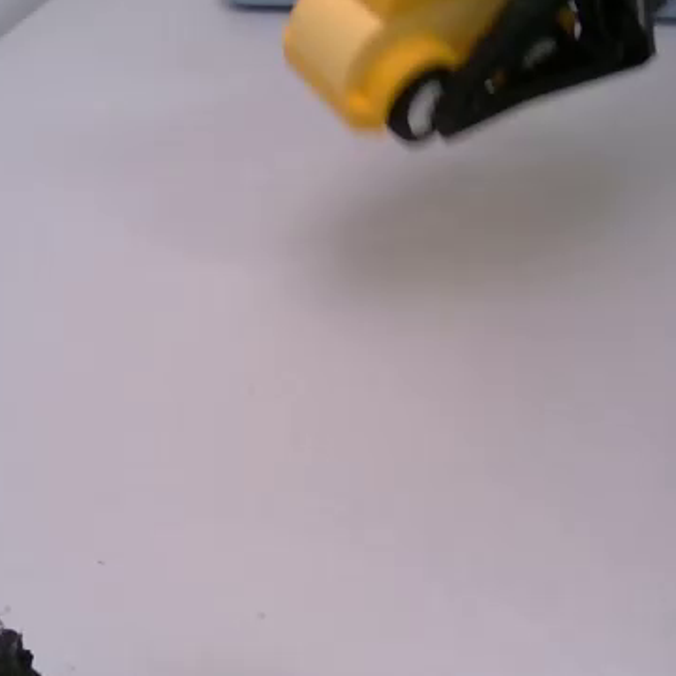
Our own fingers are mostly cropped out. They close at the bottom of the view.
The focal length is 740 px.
* **TCP correction for the wheel at (415, 106):** right 1 centimetre and up 6 centimetres
